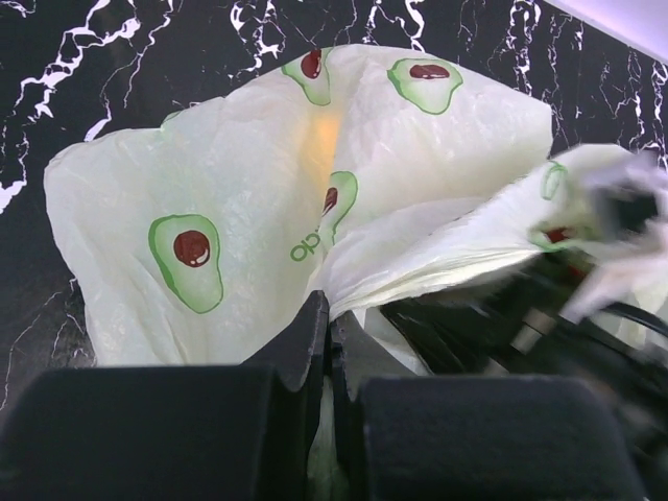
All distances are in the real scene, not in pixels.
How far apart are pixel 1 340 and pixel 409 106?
0.291m

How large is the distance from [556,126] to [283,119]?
0.310 m

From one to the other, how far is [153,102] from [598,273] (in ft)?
1.054

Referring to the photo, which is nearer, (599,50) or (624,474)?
(624,474)

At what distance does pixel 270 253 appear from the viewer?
1.046ft

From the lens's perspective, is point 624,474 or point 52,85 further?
point 52,85

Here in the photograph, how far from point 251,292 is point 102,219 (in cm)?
11.8

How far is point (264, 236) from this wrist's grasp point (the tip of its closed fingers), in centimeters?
18.1

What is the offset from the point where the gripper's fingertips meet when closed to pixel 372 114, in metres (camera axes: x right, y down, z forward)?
(0.021, -0.093, 0.064)

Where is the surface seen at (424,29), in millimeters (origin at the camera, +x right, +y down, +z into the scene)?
(91, -232, 416)

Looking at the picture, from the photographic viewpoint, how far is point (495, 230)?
0.521 ft

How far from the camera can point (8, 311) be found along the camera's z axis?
0.264 meters

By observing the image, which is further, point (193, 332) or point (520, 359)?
point (193, 332)

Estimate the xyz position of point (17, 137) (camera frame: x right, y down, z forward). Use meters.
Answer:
(-0.225, -0.083, 0.285)

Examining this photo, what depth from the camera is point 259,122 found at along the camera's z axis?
13.04 inches

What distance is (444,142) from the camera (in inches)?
8.49

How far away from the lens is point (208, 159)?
31.7 centimetres

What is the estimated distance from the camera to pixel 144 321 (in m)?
0.287

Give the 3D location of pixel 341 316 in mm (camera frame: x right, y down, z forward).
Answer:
(2, 19, 125)

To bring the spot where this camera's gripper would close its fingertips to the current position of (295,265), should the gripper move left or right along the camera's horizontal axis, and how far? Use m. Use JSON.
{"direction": "left", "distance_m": 0.029}

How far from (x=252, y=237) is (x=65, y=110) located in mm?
166

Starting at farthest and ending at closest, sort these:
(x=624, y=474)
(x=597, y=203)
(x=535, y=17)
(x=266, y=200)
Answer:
1. (x=535, y=17)
2. (x=266, y=200)
3. (x=597, y=203)
4. (x=624, y=474)

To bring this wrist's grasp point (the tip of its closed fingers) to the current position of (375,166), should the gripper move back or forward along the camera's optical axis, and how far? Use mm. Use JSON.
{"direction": "forward", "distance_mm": 53}

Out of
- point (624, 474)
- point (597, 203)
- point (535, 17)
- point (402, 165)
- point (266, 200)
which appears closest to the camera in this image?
point (624, 474)

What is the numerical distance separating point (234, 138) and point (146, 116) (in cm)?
6.9

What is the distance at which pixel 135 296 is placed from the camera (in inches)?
11.37

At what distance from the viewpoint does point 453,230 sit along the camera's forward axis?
14.9cm
